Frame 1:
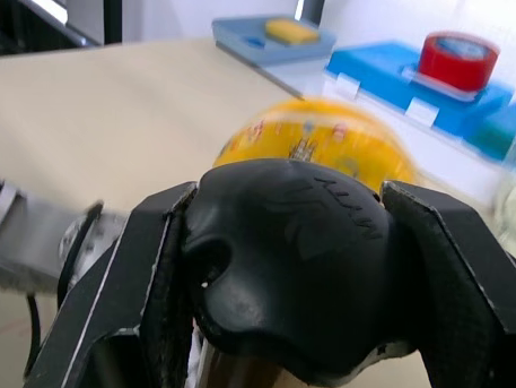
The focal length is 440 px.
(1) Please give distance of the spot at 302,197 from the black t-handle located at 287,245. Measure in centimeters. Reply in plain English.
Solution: Measured point to point, the spot at 302,197 and the black t-handle located at 287,245 are 0.9 centimeters apart.
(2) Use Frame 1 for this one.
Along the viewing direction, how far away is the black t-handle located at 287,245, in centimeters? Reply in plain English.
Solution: The camera is separated from the black t-handle located at 287,245 by 7.0 centimeters.
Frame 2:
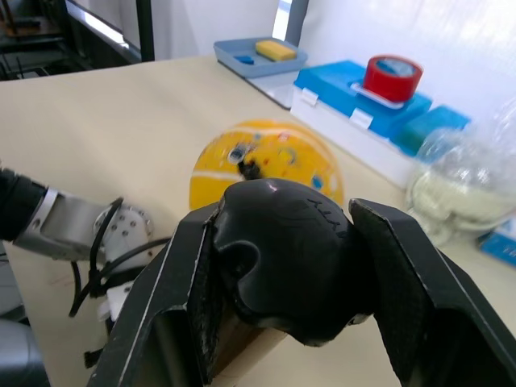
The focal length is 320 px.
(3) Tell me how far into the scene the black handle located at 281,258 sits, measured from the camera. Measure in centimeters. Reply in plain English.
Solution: In this image, the depth of the black handle located at 281,258 is roughly 7.0 centimeters.
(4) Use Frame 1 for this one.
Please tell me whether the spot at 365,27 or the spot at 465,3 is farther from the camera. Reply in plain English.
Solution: Given the spot at 365,27 and the spot at 465,3, the farther one from the lens is the spot at 365,27.
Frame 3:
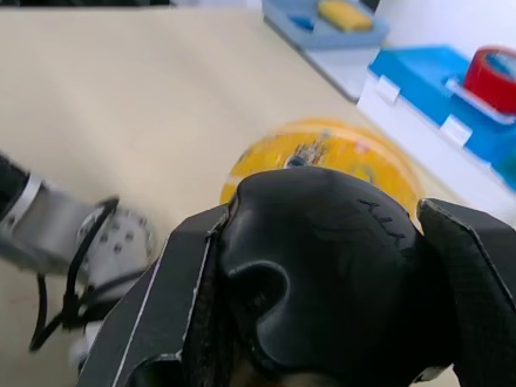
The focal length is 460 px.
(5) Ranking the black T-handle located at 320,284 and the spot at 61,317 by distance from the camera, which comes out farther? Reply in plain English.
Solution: Comparing the spot at 61,317 and the black T-handle located at 320,284, the more distant object is the spot at 61,317.
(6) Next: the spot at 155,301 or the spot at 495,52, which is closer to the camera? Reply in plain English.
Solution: Looking at the spot at 155,301 and the spot at 495,52, the camera sits closer to the spot at 155,301.
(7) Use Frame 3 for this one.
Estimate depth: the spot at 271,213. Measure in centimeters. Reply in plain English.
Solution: The spot at 271,213 lies at roughly 7.8 centimeters from the camera.
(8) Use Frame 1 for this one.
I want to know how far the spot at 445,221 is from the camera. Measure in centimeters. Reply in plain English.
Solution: Relative to the camera, the spot at 445,221 sits at a depth of 7.1 centimeters.
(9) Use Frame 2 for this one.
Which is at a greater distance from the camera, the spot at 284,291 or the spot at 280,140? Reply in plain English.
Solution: Between the spot at 280,140 and the spot at 284,291, the one that lies farther from the camera is the spot at 280,140.
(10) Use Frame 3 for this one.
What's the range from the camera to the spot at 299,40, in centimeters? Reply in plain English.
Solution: The z-distance from the camera to the spot at 299,40 is 76.4 centimeters.
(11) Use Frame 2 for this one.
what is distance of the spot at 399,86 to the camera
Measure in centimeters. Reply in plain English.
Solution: The picture puts the spot at 399,86 at a depth of 53.9 centimeters.
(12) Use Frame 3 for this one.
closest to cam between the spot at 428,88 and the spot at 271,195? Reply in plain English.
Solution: Measured from the camera, the closer of the spot at 428,88 and the spot at 271,195 is the spot at 271,195.
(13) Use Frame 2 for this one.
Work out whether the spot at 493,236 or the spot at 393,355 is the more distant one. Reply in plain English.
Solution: Of the spot at 493,236 and the spot at 393,355, the one sitting further away is the spot at 493,236.
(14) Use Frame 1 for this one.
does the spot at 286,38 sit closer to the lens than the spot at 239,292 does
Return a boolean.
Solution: false
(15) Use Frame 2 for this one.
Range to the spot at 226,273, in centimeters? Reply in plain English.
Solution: The distance from the camera to the spot at 226,273 is 7.1 centimeters.
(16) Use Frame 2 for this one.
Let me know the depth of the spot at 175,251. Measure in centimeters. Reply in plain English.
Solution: The spot at 175,251 appears at a camera distance of 6.6 centimeters.
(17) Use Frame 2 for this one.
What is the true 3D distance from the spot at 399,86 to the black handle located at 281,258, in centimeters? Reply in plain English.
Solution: The 3D distance between the spot at 399,86 and the black handle located at 281,258 comes to 55.9 centimeters.
